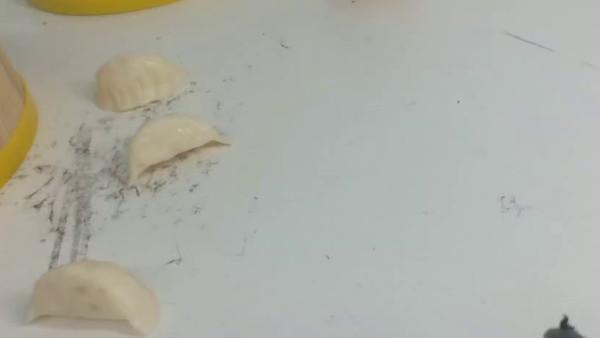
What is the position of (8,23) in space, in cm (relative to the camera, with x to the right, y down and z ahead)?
(-22.1, -11.0, 53.9)

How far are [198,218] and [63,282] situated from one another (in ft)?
0.23

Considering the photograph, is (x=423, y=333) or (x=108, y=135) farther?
(x=108, y=135)

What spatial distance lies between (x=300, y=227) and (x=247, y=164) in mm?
60

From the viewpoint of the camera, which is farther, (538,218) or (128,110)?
(128,110)

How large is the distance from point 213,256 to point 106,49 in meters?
0.23

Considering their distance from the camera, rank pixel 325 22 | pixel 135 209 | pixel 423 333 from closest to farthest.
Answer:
pixel 423 333, pixel 135 209, pixel 325 22

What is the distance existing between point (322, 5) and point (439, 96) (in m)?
0.14

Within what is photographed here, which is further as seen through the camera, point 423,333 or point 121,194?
point 121,194

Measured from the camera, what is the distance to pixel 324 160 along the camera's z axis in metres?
0.35

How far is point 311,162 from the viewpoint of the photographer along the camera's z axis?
0.35m

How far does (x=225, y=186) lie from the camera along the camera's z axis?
0.35m

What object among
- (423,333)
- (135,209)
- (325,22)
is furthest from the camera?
(325,22)

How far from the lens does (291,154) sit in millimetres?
356

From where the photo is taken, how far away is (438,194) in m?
0.31

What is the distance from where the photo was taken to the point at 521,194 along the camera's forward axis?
302 mm

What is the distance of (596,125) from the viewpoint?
1.077 ft

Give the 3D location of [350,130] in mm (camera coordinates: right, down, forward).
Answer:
(28, -21, 364)

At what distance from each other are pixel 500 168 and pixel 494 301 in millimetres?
81

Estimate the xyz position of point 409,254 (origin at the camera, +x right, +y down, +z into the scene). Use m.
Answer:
(0.048, 0.038, 0.288)

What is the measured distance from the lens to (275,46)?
1.462 feet

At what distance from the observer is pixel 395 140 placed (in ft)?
1.15

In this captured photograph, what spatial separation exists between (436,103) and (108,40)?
0.821 ft
